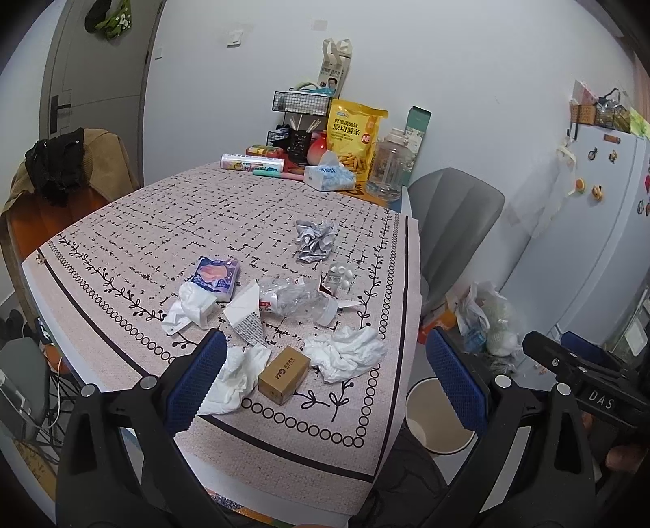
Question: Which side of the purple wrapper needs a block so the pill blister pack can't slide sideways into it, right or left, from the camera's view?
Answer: right

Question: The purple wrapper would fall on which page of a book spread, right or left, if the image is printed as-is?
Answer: left

